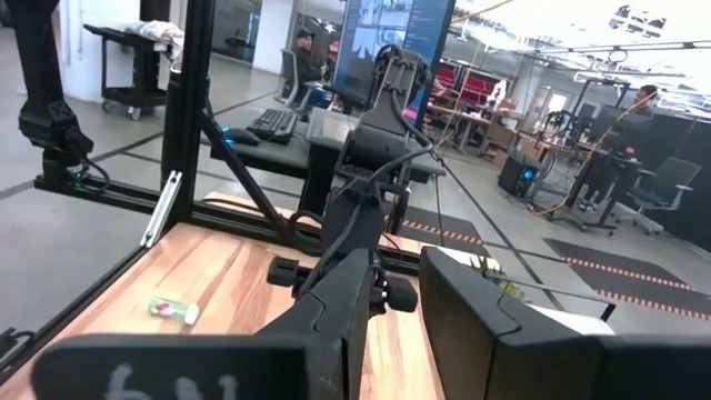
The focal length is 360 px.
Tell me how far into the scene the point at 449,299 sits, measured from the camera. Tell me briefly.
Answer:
About 0.3 ft.
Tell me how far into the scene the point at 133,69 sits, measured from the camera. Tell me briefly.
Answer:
About 12.1 ft.
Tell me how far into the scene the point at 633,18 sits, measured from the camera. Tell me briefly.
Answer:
About 15.3 ft.
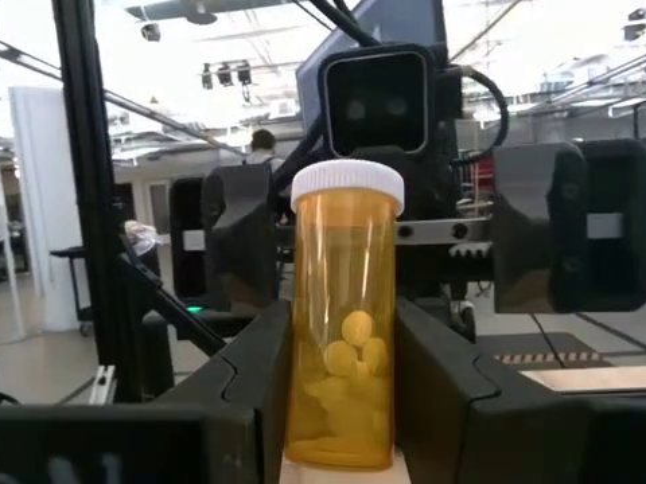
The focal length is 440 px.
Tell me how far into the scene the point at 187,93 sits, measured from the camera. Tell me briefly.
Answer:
About 15.4 ft.
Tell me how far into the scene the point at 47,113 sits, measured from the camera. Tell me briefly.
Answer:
About 12.0 ft.
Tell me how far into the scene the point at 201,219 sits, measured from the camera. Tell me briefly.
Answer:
About 0.6 ft.
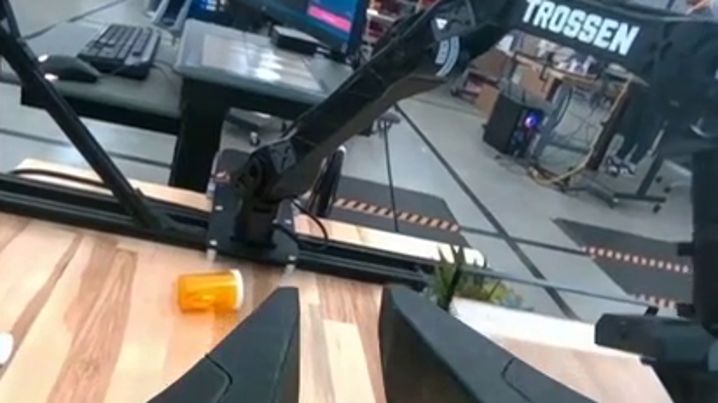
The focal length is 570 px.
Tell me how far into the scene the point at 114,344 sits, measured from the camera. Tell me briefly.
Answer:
About 1.8 ft.
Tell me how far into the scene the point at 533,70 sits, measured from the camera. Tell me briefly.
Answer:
About 17.6 ft.
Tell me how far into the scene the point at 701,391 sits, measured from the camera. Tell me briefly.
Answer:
About 1.2 ft.
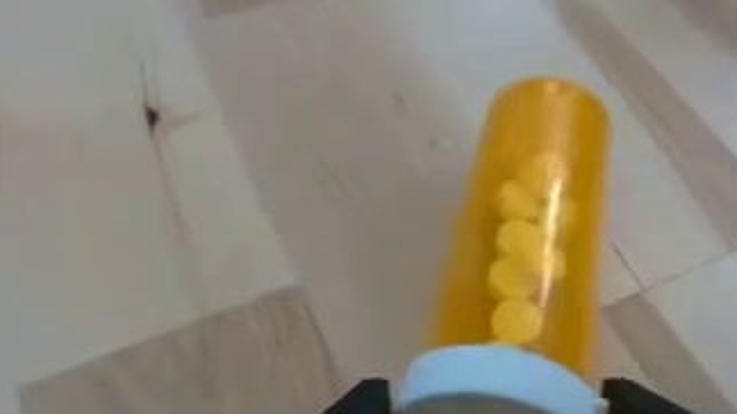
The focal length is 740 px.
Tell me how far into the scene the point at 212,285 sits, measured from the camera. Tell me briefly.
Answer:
About 0.4 ft.
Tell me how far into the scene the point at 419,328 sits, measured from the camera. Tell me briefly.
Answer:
About 0.4 ft.
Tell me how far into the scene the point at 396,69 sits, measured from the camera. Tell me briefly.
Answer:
About 0.5 ft.
